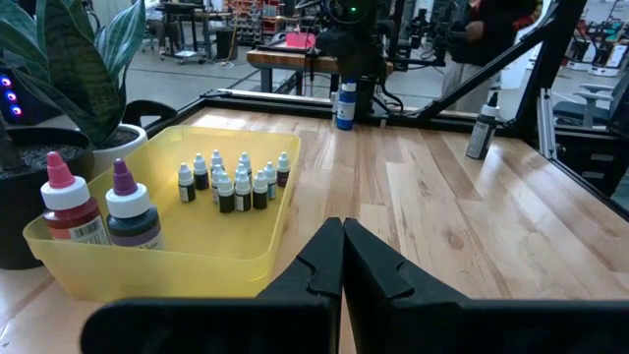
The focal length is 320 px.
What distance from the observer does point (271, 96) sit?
2.688 ft

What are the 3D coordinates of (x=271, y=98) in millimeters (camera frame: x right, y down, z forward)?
(-116, -207, 811)

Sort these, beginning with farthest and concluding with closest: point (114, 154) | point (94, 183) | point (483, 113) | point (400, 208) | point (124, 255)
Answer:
point (483, 113) > point (400, 208) > point (114, 154) > point (94, 183) > point (124, 255)

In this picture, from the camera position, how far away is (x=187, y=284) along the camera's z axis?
0.762ft

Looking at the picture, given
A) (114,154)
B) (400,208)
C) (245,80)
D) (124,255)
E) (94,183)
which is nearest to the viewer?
(124,255)

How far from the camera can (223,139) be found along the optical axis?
0.45 metres

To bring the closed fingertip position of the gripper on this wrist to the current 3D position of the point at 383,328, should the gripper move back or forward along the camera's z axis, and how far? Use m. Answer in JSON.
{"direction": "back", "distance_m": 0.046}

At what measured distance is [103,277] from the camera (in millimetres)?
235

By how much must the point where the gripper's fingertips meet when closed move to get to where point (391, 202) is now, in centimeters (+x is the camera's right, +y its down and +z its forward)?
(8.9, 1.0, 31.6)

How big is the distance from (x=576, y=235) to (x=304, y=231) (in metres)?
0.34

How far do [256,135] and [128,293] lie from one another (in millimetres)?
253

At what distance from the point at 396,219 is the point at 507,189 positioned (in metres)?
0.22

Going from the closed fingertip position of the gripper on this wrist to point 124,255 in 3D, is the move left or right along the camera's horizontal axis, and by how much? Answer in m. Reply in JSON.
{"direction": "left", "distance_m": 0.144}

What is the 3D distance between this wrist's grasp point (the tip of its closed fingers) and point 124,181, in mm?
185

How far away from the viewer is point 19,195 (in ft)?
0.88

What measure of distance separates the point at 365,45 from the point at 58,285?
22.72 inches

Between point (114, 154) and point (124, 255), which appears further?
point (114, 154)

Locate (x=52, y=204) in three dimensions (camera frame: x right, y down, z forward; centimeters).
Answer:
(-18.9, 1.7, 22.5)

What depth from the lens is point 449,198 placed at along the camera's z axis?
44.9 cm

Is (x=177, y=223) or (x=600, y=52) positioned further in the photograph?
(x=600, y=52)

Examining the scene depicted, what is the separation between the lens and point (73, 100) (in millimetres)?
347

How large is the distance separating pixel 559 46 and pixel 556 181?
0.980 ft

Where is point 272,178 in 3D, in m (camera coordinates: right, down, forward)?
(-0.056, -0.002, 0.402)

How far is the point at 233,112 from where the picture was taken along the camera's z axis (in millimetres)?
757

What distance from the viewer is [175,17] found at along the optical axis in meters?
4.16

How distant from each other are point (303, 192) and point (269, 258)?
8.08 inches
